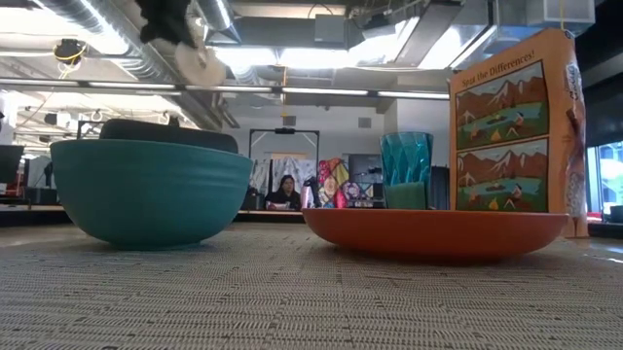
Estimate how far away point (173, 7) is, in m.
0.56
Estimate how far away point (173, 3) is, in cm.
56.3
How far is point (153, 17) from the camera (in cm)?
58.9
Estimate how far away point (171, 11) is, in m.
0.56
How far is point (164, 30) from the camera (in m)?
0.60
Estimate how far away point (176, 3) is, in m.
0.57
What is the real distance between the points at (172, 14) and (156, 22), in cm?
4.5
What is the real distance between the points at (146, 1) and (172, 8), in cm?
4.5
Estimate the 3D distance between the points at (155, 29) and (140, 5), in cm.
4.3
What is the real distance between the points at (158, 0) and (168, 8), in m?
0.03
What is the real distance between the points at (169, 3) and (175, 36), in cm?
6.3
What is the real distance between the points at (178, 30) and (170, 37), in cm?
3.1
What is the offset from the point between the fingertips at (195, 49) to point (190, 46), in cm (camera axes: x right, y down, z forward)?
-0.5, -0.1, -1.2
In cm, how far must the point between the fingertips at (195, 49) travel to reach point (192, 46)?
1.4
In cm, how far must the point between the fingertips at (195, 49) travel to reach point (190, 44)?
1.7
